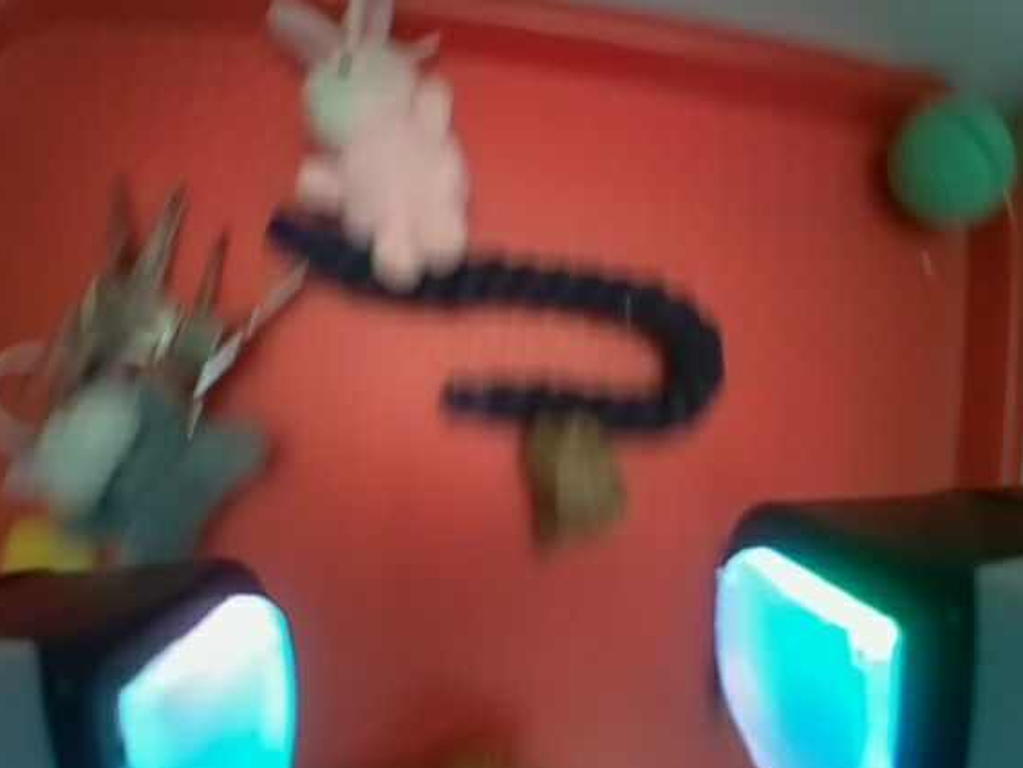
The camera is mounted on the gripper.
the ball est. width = 4.2 cm.
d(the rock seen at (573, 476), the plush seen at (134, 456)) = 12.0 cm.
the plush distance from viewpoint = 15.7 cm.
